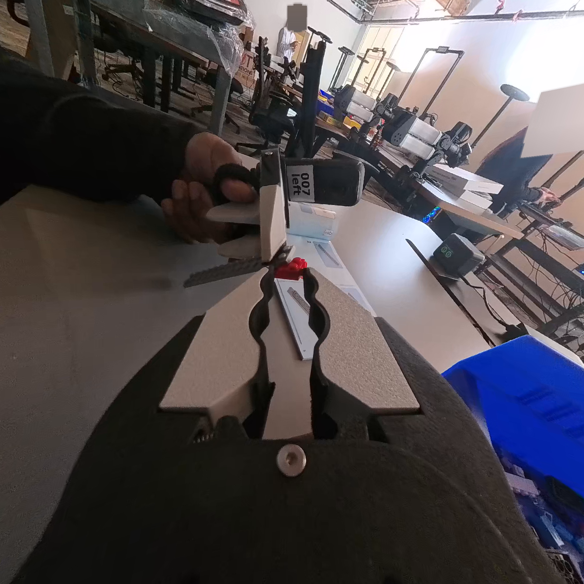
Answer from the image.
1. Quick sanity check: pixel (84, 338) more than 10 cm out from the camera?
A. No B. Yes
B
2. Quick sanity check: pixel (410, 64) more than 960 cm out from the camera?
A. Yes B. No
B
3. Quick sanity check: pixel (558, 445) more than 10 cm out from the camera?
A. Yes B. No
A
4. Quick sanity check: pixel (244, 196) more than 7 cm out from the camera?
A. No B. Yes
B
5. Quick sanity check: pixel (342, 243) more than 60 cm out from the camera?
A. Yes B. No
B
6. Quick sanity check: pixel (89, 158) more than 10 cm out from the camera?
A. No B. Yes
B
